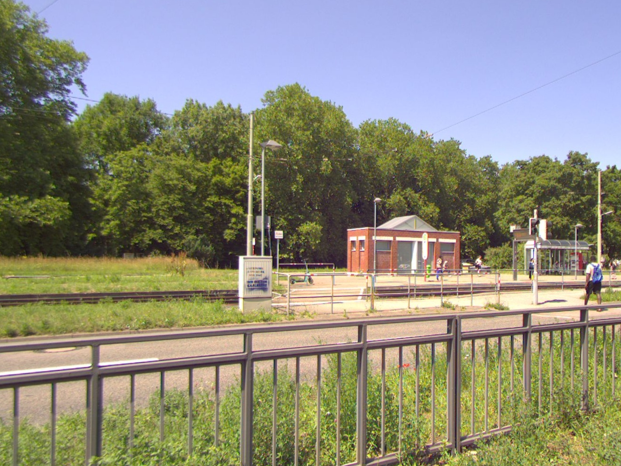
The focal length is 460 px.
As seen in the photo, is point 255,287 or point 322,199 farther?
point 322,199

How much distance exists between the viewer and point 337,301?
564 inches

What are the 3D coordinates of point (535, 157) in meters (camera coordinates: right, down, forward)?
(32.00, -10.32, 63.33)

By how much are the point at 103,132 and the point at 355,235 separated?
44.0 m

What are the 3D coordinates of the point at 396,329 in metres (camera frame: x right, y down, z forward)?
(1.81, 1.96, 9.55)

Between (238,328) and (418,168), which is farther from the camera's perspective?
(418,168)

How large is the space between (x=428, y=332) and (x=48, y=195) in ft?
128

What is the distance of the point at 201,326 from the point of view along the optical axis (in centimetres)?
1038

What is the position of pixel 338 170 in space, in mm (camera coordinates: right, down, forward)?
(3601, -7481, 58659)

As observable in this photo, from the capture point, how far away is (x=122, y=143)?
221 ft

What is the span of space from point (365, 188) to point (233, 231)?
21699 mm

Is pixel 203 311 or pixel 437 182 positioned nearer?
pixel 203 311

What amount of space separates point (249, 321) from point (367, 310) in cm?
330

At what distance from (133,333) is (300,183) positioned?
153 feet

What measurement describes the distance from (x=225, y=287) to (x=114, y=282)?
14.0 ft

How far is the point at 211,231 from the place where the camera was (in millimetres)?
53074

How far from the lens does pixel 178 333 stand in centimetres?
978

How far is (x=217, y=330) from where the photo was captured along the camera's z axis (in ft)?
33.3

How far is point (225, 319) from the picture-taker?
35.3 ft

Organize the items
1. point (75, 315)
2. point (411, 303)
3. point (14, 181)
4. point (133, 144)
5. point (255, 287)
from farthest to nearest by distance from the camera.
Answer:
point (133, 144) → point (14, 181) → point (411, 303) → point (255, 287) → point (75, 315)

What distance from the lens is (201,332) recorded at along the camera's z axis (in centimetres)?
987

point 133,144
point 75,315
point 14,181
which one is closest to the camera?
point 75,315

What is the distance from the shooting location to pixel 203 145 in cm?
6011
